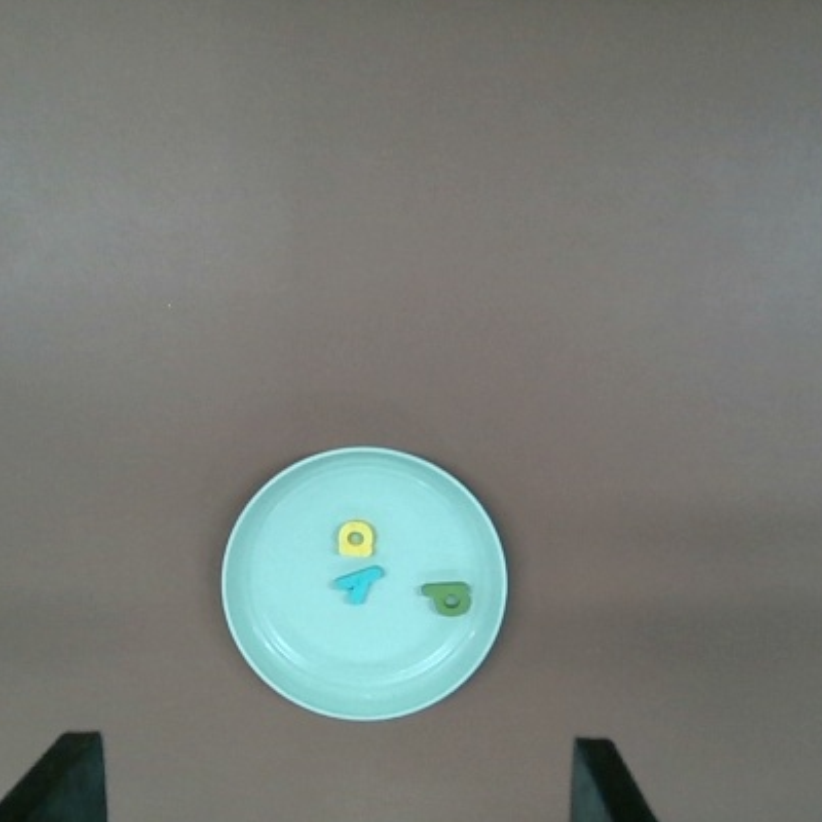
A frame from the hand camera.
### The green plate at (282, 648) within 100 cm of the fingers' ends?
Yes

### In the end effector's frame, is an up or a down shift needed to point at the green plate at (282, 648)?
Down

